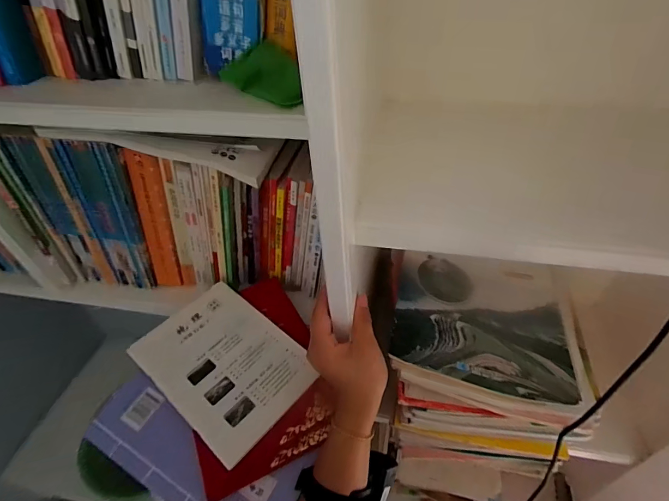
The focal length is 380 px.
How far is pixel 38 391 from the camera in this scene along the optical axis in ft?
3.399

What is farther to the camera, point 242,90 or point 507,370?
point 507,370

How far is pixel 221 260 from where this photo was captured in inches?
21.63

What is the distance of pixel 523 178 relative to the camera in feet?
1.458

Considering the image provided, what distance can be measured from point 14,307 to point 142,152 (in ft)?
2.484

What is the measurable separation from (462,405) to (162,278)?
0.472 meters

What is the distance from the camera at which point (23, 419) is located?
102.0 centimetres

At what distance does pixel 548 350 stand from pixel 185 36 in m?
0.514

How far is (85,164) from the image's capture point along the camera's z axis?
47.4 centimetres

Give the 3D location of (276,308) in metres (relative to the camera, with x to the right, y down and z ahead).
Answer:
(-0.081, 0.082, 0.543)

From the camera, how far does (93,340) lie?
3.729 ft

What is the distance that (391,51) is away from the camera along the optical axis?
421 millimetres

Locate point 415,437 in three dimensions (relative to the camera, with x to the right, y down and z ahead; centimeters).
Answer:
(10.5, 24.2, 48.5)

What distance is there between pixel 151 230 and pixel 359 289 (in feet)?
0.983

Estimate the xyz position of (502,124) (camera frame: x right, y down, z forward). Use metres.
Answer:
(0.199, -0.148, 0.439)

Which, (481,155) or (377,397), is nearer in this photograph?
(377,397)

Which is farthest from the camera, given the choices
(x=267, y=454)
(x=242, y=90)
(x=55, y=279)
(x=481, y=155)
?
(x=55, y=279)

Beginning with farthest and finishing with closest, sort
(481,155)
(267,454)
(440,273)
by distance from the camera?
(440,273) → (481,155) → (267,454)

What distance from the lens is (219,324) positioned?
1.689 ft

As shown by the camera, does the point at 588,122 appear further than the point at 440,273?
No

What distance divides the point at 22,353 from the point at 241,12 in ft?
3.430

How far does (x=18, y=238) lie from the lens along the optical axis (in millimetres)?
569

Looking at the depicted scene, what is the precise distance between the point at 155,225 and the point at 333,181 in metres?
0.365
